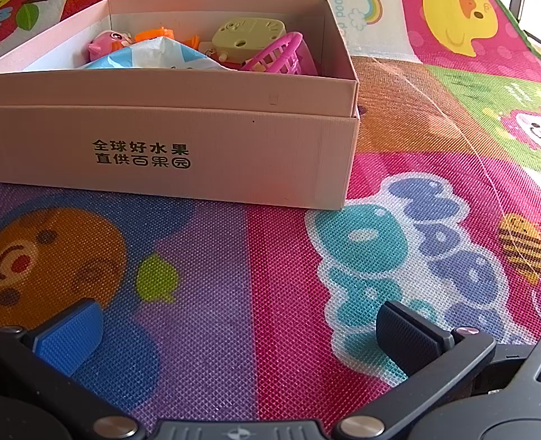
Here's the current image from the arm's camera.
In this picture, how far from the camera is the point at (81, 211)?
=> Roughly 7.7 inches
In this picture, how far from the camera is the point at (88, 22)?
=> Roughly 10.9 inches
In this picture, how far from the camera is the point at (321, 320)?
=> Roughly 6.2 inches
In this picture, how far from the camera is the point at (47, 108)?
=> Roughly 6.8 inches
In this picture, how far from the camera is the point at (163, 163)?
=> Roughly 7.6 inches
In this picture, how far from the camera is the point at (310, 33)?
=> Roughly 11.8 inches
